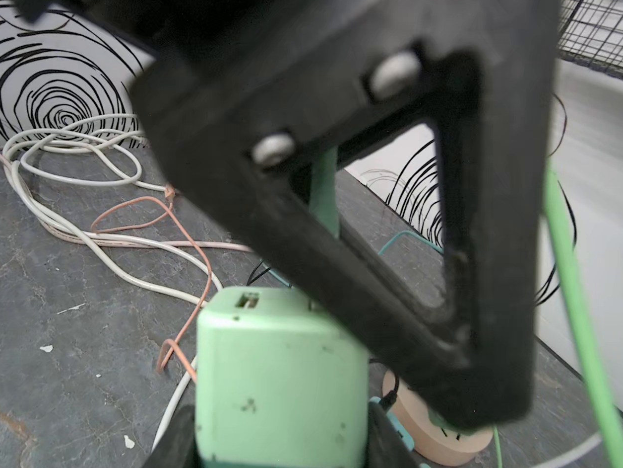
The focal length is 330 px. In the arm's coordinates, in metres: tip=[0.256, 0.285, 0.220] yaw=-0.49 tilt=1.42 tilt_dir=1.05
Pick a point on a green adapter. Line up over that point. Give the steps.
Green adapter: pixel (282, 396)
Where the gripper would land: (273, 419)
Error right in the image: about -0.003 m
Error up in the image: about -0.006 m, after correcting for the viewing angle (in raw pixels, the point is above the landing spot)
Image right, in the arm's axes = (cos(yaw), sin(yaw)) = (cos(-0.49), sin(-0.49)) = (0.882, -0.471)
Image up, in the arm's axes = (-sin(yaw), cos(yaw)) = (0.471, 0.882)
Move = error right * image right + error up * image up = -0.003 * (0.882, -0.471) + (-0.006) * (0.471, 0.882) = (-0.005, -0.004) m
Target = tip + move = (0.256, 0.285) + (-0.005, -0.004) = (0.251, 0.281) m
Distance to move = sqrt((-0.005)^2 + (-0.004)^2) = 0.006 m
Lined up before the move (within 0.02 m)? 0.006 < 0.02, so yes
